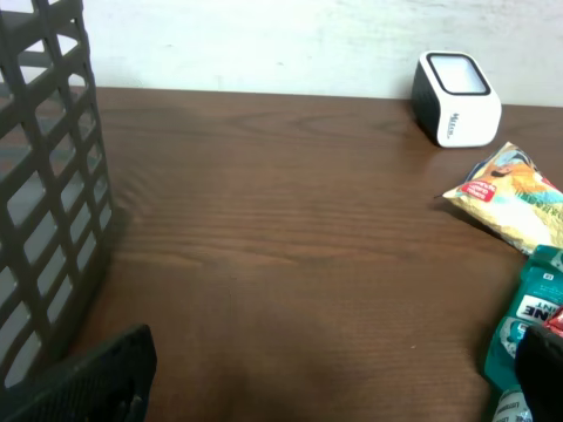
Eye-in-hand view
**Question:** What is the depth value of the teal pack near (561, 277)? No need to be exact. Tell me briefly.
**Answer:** 28 cm, roughly.

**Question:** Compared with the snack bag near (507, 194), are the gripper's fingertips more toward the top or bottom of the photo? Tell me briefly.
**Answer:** The gripper's fingertips are nearer the bottom of the photo than the snack bag near (507, 194).

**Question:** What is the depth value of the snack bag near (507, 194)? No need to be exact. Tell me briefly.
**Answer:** 34 cm, roughly.

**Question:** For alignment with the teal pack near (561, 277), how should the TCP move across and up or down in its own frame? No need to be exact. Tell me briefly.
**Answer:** Go 17 cm right and 9 cm down.

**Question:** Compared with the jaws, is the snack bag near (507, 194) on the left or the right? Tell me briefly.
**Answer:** That's right.

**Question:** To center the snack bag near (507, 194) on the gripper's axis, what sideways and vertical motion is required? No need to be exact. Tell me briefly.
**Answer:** Go 16 cm right and 6 cm down.

